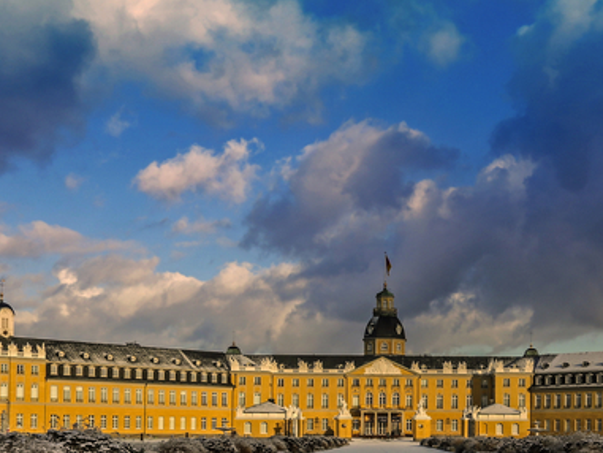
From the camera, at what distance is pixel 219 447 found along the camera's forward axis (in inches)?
1314

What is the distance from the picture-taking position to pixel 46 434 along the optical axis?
73.0ft

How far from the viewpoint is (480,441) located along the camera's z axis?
171 ft

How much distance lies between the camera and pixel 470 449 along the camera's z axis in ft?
165

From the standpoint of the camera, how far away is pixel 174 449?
31762 millimetres

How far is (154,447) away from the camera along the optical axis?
119 feet
